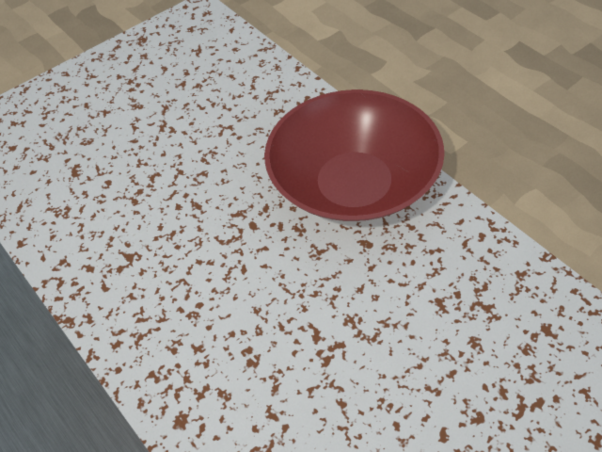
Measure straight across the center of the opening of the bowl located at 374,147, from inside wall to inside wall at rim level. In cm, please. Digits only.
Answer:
13
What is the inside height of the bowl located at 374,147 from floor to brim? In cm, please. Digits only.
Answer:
3
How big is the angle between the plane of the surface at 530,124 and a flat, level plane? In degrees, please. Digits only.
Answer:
0
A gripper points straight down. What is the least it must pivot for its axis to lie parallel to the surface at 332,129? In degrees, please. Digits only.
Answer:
51
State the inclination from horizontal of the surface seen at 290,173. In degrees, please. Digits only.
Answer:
41
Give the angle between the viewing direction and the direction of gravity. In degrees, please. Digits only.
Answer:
39
